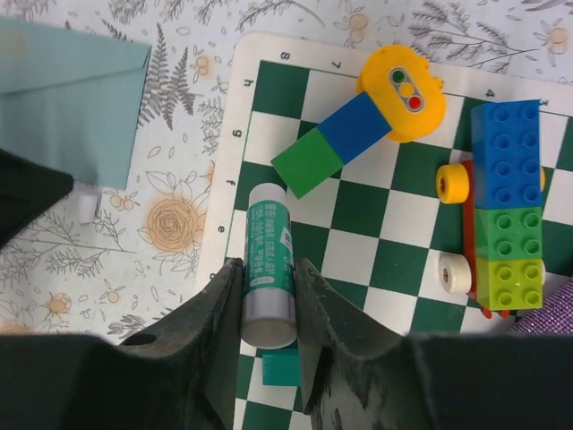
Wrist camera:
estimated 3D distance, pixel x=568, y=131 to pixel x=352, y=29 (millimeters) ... 170
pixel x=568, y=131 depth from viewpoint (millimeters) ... 281
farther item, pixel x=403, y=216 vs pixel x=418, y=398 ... pixel x=403, y=216
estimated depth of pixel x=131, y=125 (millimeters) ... 293
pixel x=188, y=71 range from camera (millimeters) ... 288
